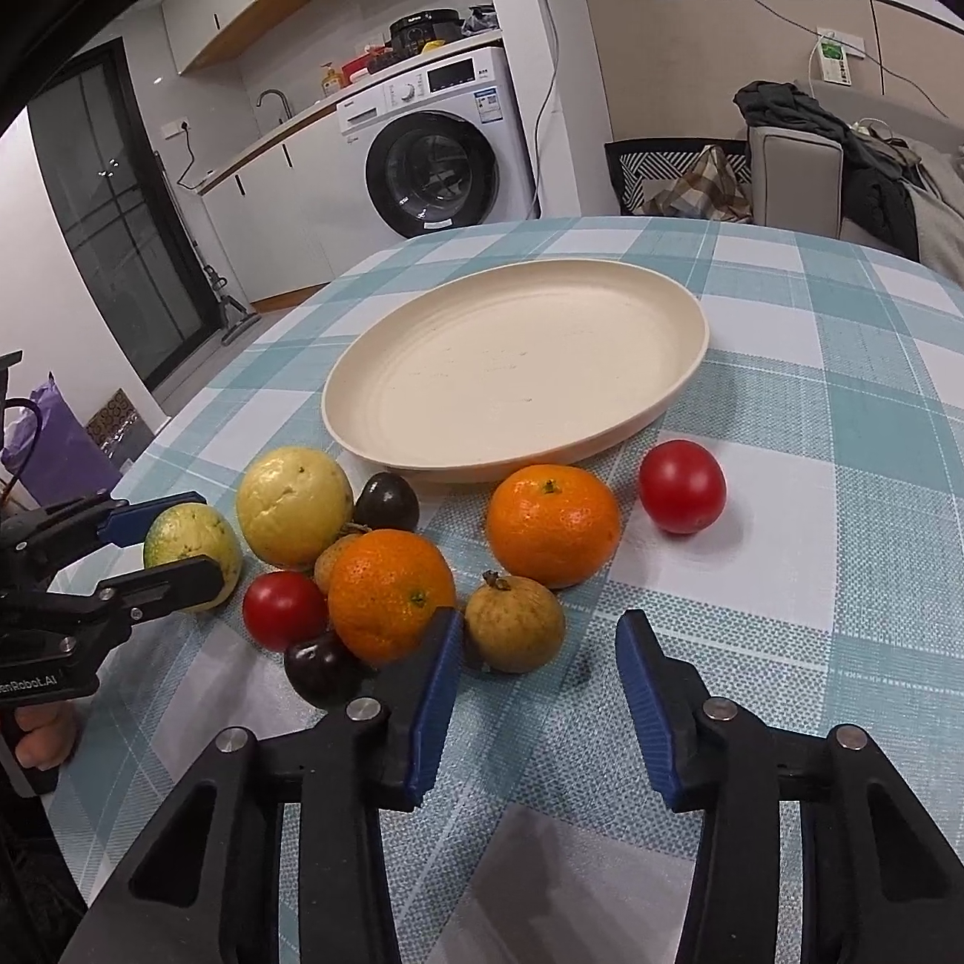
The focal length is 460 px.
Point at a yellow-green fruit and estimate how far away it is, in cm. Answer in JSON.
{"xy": [514, 617], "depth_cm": 11.4}
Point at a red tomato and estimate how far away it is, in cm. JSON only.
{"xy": [683, 483], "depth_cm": 13.5}
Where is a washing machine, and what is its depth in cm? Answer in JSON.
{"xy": [435, 148], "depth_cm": 111.8}
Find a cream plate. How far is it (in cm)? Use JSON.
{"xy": [501, 369], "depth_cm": 23.0}
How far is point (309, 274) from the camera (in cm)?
162.8
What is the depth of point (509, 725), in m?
0.121
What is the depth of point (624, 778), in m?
0.105
